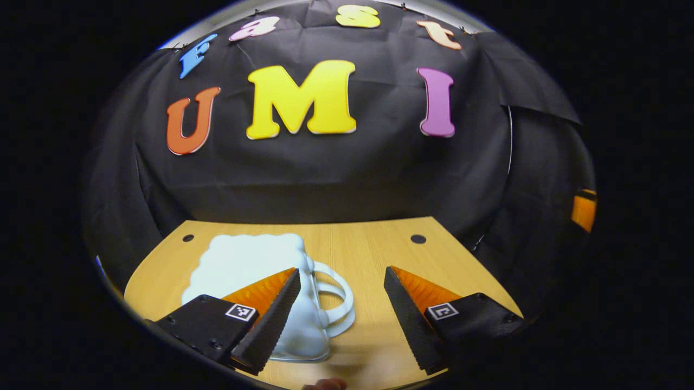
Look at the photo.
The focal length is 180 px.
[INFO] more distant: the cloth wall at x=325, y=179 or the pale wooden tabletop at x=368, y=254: The cloth wall.
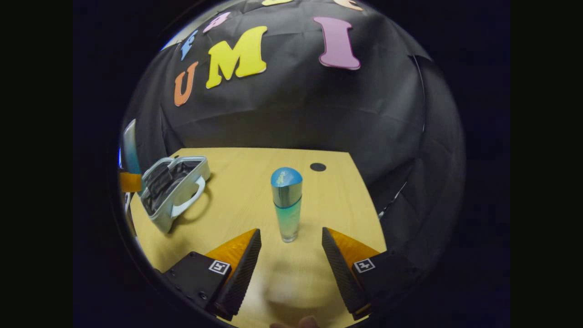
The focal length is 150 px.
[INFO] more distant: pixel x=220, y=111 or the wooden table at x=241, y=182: Pixel x=220, y=111.
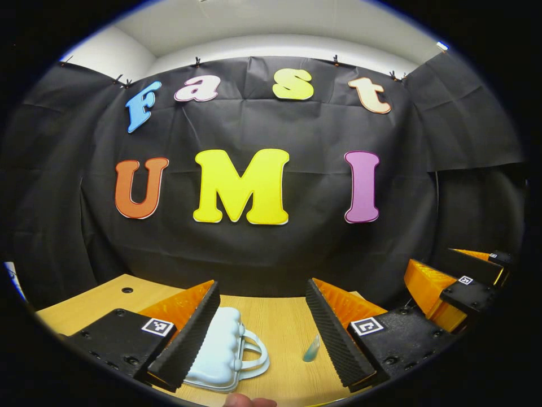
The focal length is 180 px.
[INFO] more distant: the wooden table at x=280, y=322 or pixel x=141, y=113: Pixel x=141, y=113.
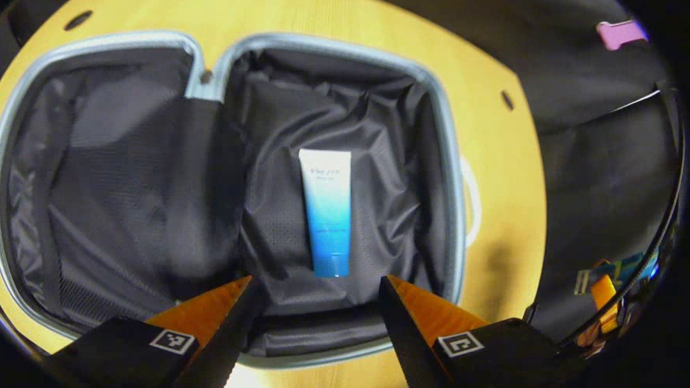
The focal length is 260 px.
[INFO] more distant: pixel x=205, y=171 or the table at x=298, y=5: The table at x=298, y=5.
